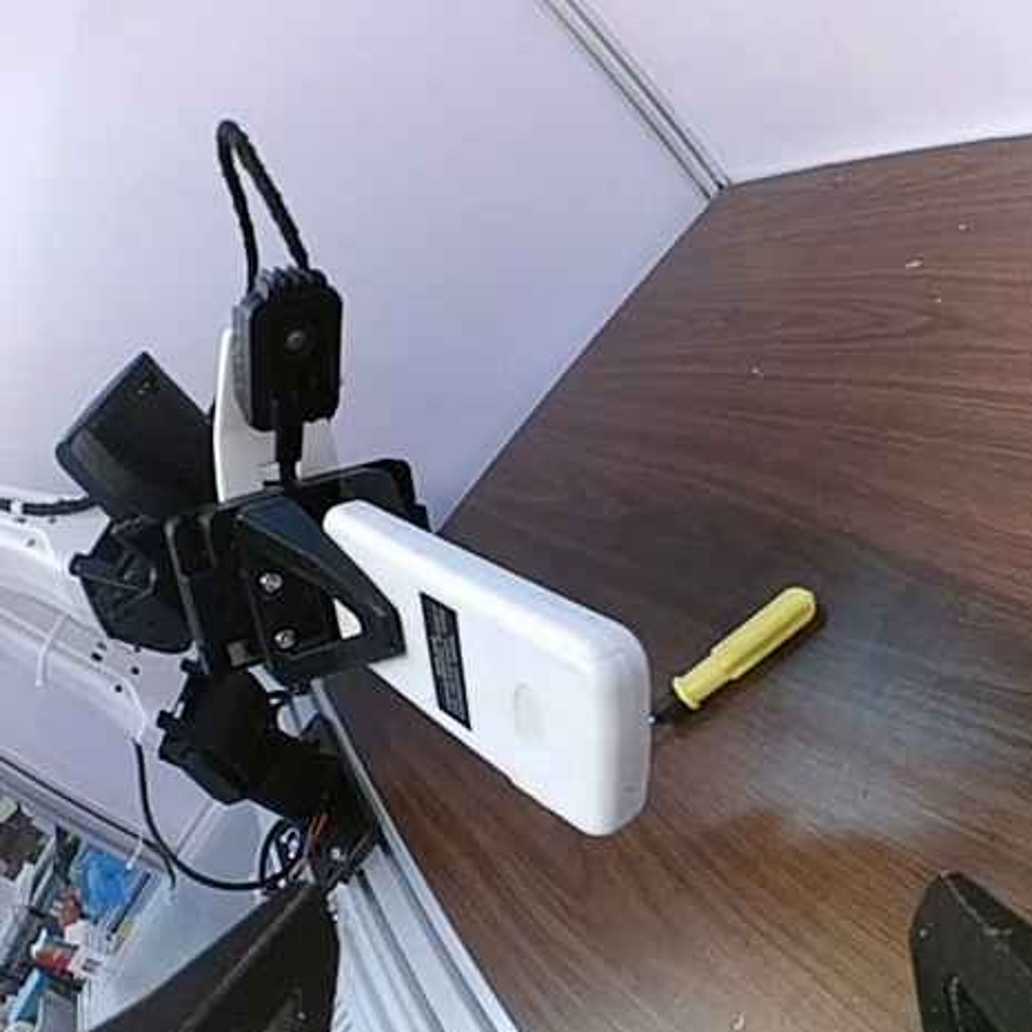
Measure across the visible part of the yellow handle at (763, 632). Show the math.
Real size ≈ 8.4 cm
Edges: (681, 700), (813, 592)
Size in pixels = sqrt((813 - 681)^2 + (700 - 592)^2) = 171 px
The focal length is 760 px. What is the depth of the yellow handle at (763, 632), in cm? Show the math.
Depth = focal length * real size / size in pixels = 760 * 8.4 / 171 = 37.3 cm
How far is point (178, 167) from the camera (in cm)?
56.5
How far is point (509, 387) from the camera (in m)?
0.78
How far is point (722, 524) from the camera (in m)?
0.46
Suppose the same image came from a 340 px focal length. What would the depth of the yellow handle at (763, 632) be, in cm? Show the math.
Depth = focal length * real size / size in pixels = 340 * 8.4 / 171 = 16.7 cm
